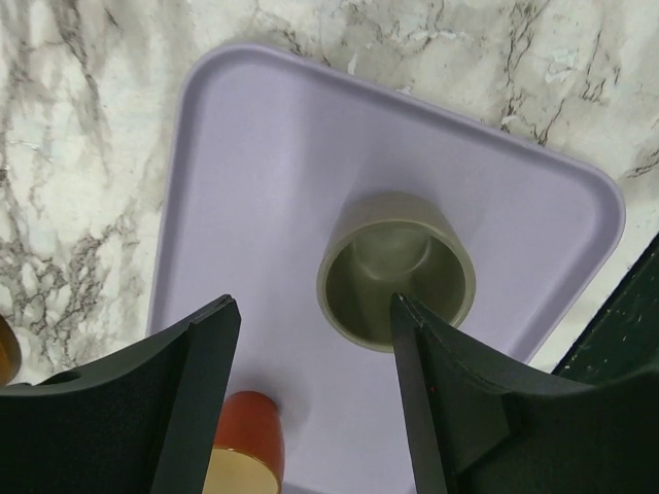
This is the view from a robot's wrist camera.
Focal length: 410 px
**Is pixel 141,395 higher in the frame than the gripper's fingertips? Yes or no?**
no

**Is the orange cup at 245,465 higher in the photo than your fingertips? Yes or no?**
no

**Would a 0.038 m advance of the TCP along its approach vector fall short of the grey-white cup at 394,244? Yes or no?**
yes

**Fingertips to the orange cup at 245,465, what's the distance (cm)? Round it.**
14 cm

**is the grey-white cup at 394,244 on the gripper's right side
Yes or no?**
yes

